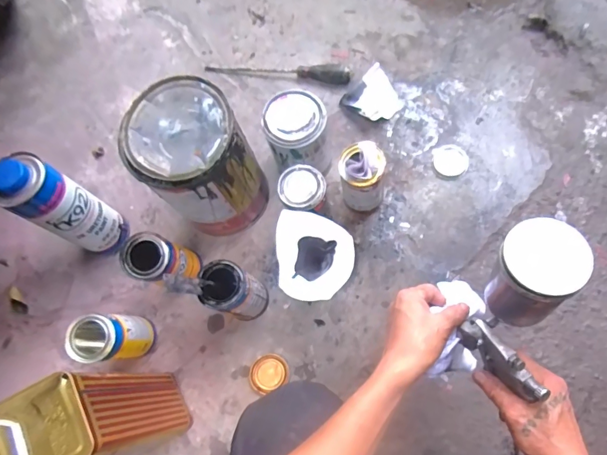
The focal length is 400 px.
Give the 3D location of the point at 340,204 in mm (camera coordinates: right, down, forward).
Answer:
(71, -39, 740)

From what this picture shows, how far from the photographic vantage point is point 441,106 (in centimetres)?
78.0

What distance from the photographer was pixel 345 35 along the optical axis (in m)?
0.87

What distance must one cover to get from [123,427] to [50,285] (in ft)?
1.26

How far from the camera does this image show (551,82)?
756 mm

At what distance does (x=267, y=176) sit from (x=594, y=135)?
61.4 centimetres

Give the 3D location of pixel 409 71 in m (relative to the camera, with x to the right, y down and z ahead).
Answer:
(0.215, -0.306, 0.818)

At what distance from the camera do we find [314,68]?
0.81 metres

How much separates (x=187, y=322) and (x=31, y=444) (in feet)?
0.96

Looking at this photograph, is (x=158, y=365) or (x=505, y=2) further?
(x=505, y=2)

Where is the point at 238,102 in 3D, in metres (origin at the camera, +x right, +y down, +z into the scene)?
(-0.122, -0.242, 0.848)

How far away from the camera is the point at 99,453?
0.45 meters

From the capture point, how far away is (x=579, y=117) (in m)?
0.73

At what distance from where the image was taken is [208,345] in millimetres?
704

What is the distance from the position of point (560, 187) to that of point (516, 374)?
456 millimetres

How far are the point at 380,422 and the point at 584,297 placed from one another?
487 millimetres

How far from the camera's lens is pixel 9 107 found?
0.91 metres

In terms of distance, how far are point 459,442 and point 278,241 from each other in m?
0.43

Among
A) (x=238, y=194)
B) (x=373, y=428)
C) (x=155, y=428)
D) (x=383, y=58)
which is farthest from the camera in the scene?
(x=383, y=58)

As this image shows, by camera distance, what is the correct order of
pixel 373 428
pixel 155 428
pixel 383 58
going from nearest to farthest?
pixel 373 428 → pixel 155 428 → pixel 383 58

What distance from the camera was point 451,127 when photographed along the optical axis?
30.11 inches

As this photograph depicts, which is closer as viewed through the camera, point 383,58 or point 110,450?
point 110,450

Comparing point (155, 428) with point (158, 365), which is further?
point (158, 365)
